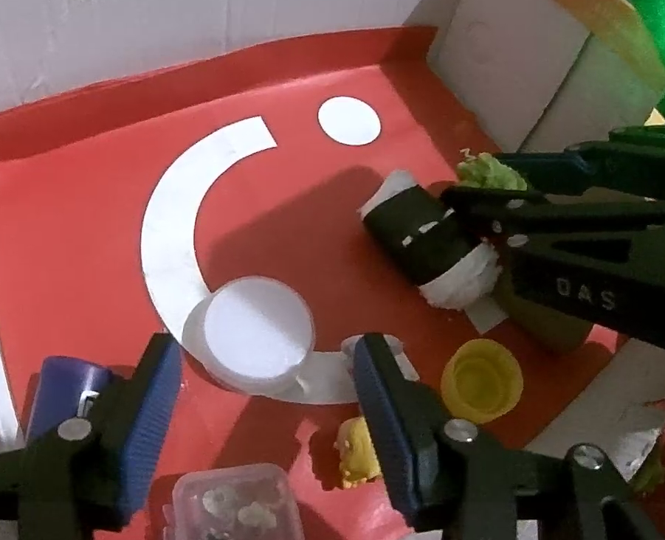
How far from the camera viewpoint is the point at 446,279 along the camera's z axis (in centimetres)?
16.5

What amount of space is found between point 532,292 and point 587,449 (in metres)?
0.062

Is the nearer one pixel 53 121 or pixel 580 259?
pixel 580 259

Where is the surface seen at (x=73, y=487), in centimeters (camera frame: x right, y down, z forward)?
(-4.1, 3.8, 6.0)

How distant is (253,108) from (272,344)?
119 mm

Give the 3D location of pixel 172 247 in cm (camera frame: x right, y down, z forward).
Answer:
(-6.0, -0.8, 16.2)

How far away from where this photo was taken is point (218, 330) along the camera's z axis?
0.459 feet

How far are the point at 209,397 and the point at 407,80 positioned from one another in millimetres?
198

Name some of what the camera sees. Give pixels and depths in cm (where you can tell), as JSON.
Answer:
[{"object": "round white-lidded jar", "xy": [255, 334], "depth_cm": 14.2}, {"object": "blue bottle", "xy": [63, 386], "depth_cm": 10.4}, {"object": "small clear container", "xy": [237, 522]}, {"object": "yellow cap", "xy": [480, 376], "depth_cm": 16.1}]

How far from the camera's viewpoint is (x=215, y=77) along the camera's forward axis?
187 mm

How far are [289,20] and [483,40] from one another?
0.111 meters

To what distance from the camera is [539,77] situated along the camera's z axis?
202mm

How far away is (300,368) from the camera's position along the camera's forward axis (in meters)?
0.143

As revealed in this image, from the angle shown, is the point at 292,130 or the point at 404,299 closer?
the point at 404,299

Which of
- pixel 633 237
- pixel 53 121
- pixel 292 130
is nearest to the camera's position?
pixel 633 237

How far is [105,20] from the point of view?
0.449 ft

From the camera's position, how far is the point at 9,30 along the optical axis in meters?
0.114

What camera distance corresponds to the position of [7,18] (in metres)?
0.109
